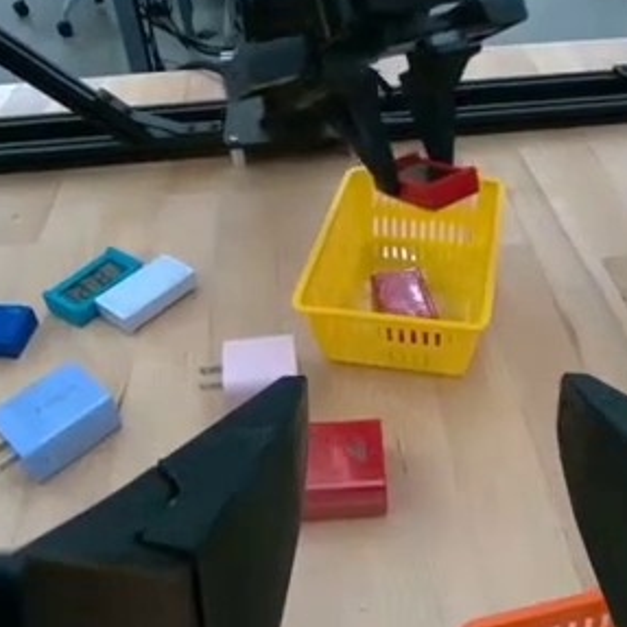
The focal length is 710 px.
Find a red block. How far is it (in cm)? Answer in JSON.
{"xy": [346, 468], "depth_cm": 35.7}
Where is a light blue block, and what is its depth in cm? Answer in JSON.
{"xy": [55, 420], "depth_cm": 38.5}
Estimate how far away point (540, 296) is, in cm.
49.0
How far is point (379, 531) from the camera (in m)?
0.36
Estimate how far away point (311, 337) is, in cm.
46.5
